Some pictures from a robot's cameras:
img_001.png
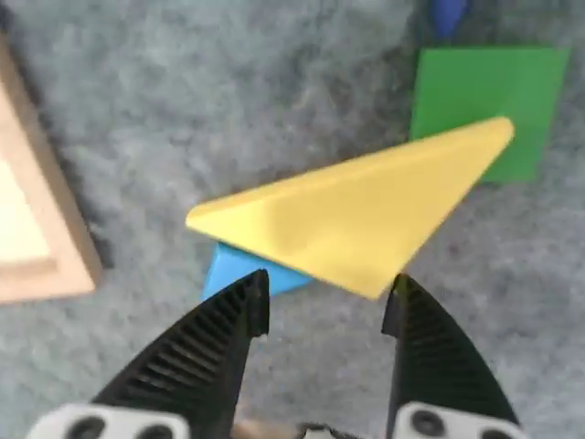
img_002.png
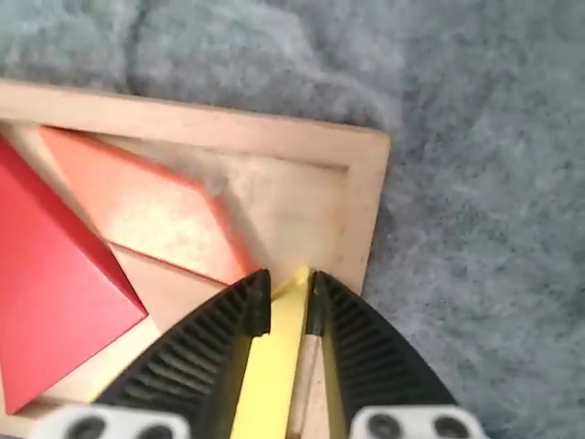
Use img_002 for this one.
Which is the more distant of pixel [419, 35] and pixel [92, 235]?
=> pixel [92, 235]
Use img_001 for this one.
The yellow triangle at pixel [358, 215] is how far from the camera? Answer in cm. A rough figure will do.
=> 12 centimeters
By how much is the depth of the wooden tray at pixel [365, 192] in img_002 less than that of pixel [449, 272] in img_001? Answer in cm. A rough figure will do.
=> 3 centimeters
